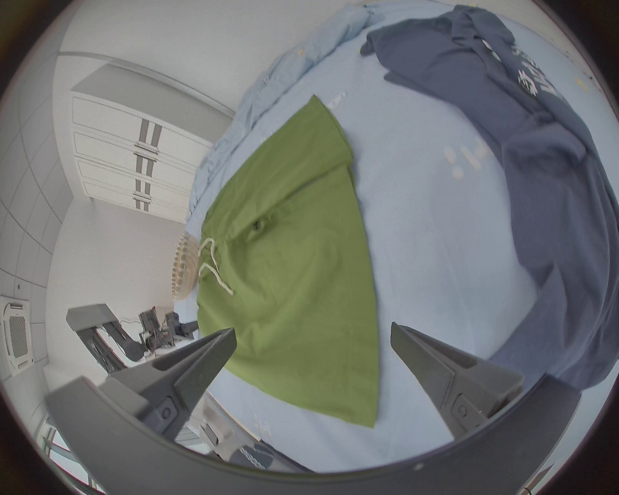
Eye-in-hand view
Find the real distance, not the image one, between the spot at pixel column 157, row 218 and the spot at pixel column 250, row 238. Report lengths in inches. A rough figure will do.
Around 105 inches
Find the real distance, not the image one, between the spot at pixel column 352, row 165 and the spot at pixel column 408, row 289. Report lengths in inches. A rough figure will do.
Around 6 inches
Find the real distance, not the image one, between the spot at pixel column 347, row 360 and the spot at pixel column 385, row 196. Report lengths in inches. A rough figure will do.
Around 6 inches
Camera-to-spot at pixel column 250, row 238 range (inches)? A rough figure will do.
Around 11 inches
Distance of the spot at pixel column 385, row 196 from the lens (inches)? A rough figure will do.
Around 6 inches
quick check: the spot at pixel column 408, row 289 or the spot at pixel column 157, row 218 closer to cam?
The spot at pixel column 408, row 289
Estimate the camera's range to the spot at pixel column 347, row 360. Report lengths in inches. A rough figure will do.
Around 5 inches
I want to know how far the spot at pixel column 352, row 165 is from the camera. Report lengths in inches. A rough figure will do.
Around 7 inches
